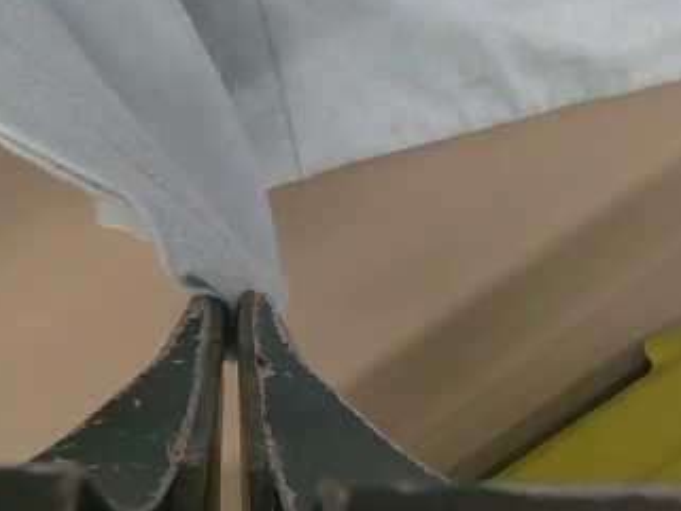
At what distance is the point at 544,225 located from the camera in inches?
12.16

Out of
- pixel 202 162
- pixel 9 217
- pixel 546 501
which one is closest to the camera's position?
pixel 546 501

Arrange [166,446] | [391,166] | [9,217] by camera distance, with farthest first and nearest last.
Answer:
[391,166] → [9,217] → [166,446]

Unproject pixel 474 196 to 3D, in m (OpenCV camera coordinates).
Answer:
(0.046, -0.021, 0.295)

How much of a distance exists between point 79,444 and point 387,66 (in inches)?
8.04

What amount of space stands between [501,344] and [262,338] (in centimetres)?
21.8

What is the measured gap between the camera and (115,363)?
0.902 ft

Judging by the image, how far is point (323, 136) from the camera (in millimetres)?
266

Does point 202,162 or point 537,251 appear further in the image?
point 537,251

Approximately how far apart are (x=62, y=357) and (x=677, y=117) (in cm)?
23.2

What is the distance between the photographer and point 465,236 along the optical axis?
30.0cm

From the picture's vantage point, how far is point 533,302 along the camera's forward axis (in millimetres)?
320

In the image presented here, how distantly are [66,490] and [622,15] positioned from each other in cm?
28.3

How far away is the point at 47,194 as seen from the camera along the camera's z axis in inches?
9.71

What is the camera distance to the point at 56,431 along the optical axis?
0.909 ft

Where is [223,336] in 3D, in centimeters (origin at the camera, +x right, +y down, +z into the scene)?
(-1.7, 1.2, 12.1)

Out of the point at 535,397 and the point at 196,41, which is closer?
the point at 196,41

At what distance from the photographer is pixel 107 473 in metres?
0.073

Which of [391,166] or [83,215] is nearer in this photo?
[83,215]

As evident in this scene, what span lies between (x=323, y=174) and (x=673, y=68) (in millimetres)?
127

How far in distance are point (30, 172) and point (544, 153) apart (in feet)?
0.570

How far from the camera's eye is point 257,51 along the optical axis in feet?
0.823

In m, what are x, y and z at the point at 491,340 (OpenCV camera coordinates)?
(0.055, 0.031, 0.321)
